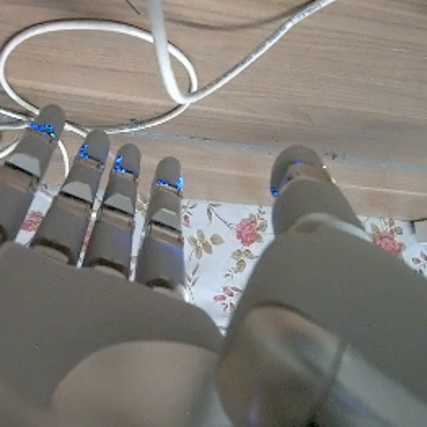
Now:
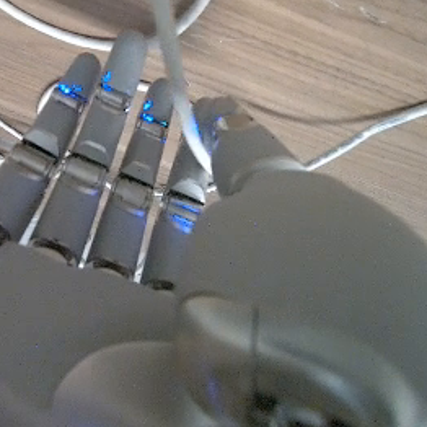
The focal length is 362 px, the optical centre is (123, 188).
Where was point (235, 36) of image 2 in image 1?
out of view
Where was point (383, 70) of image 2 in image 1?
out of view
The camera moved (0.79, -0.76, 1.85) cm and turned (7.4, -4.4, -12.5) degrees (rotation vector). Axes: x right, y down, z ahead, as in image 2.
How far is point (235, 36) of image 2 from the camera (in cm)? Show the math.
Match in image 1: out of view, so can't triangulate
Depth by eye ≈ 18.7 cm
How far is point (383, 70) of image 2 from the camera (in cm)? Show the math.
Match in image 1: out of view, so can't triangulate
Depth by eye ≈ 17.9 cm
